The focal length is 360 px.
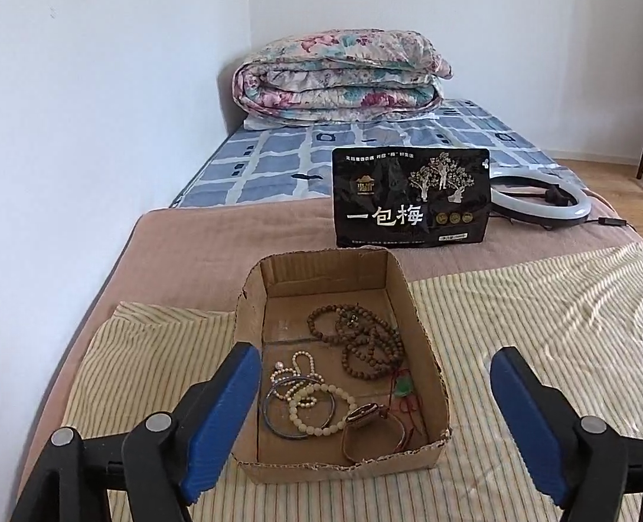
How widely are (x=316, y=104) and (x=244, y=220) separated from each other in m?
0.688

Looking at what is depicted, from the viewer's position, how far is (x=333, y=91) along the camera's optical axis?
1.134 meters

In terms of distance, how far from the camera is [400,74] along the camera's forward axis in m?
1.085

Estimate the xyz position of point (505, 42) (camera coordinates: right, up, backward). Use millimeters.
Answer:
(858, 1079, -1372)

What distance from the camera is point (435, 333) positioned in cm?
39.7

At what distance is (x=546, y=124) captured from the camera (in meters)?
1.596

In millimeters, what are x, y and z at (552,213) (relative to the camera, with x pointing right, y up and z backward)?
(395, 83, -531)

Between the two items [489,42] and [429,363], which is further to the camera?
[489,42]

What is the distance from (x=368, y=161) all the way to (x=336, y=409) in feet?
1.102

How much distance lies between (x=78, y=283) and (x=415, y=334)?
486 mm

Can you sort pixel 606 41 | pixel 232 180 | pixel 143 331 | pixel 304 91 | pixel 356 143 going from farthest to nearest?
pixel 606 41 → pixel 304 91 → pixel 356 143 → pixel 232 180 → pixel 143 331

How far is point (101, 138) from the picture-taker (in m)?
0.516

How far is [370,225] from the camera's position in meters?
0.529

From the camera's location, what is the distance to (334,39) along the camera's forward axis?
103.9 cm

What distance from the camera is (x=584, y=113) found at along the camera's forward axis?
151.8 centimetres

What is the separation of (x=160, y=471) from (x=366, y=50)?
121.6 cm

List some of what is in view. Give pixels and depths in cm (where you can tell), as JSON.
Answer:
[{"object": "cream bead bracelet", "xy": [320, 410]}, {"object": "black snack bag", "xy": [408, 204], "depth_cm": 51.7}, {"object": "small green pendant", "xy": [404, 387], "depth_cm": 33.3}, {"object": "small pearl strand", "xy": [298, 363]}, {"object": "ring light", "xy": [541, 194]}, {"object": "cardboard box", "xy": [251, 307], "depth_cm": 40.7}]

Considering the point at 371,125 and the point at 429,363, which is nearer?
the point at 429,363
